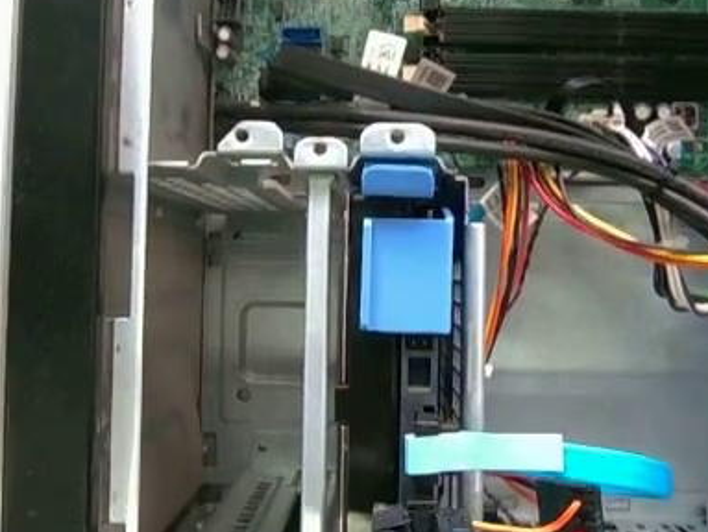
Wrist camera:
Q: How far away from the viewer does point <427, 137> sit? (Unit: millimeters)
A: around 167 millimeters
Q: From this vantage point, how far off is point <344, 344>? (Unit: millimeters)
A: around 176 millimeters
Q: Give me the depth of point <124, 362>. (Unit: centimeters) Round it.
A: around 16 centimeters
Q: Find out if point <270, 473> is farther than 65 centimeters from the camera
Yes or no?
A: no
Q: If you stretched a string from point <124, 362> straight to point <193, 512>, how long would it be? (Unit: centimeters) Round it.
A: around 15 centimeters
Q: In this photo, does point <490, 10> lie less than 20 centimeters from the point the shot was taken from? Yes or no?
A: no
